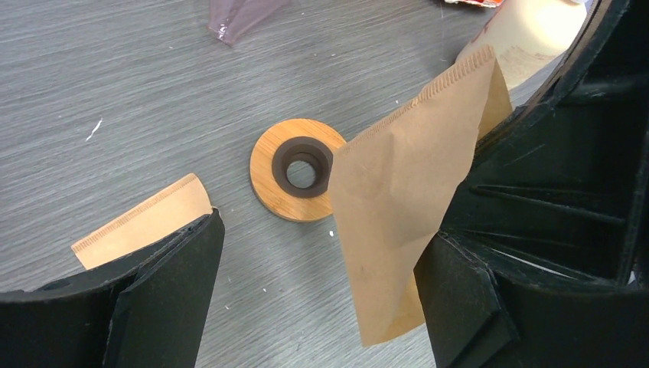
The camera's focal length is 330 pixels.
> Along the direction of approach, how far does the round wooden collar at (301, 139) lie ahead of the tips (millimetres)?
154 millimetres
> Distance of the brown paper coffee filter at (179, 205) from the lens (millimetres)?
298 millimetres
> So if I just push forward from here, do I pass within 40 millimetres of the round wooden collar?
no
> In this picture, the brown paper coffee filter at (179, 205) is left of the gripper or right?
left
